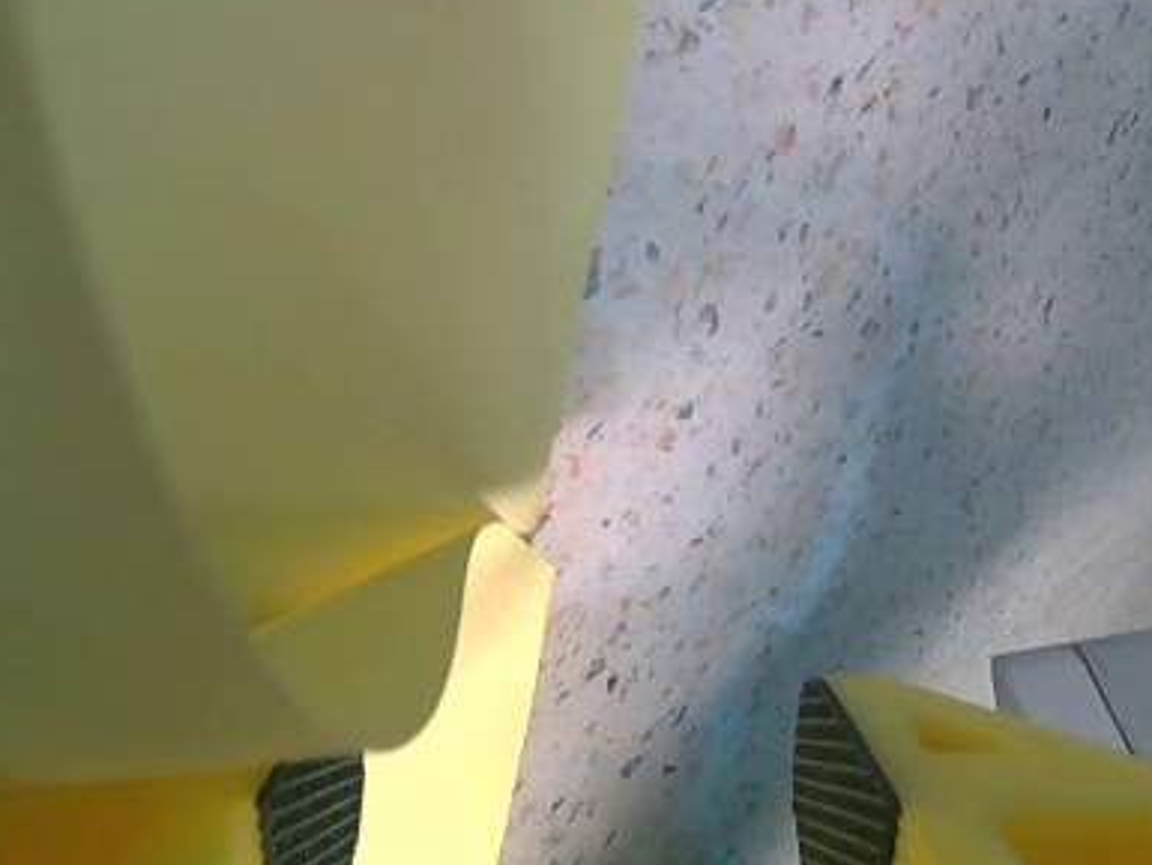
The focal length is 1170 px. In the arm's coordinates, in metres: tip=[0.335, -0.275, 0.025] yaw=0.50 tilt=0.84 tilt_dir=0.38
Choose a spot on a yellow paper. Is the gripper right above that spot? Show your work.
Yellow paper: pixel (130, 97)
Going straight down, the gripper lands at: (467, 642)
Offset right in the picture ≈ -0.018 m
Offset up in the picture ≈ 0.054 m
Picture right, in the arm's axes = (cos(yaw), sin(yaw)) = (cos(0.50), sin(0.50)) = (0.878, 0.479)
Picture up, in the arm's axes = (-sin(yaw), cos(yaw)) = (-0.479, 0.878)
Move = offset right × picture right + offset up × picture up = -0.018 × (0.878, 0.479) + 0.054 × (-0.479, 0.878) = (-0.042, 0.039) m
Goal = tip + move = (0.335, -0.275) + (-0.042, 0.039) = (0.293, -0.236) m
Length of the move = √((-0.042)² + 0.039²) = 0.057 m
Lined up (within 0.02 m)? 0.057 ≥ 0.02, so no
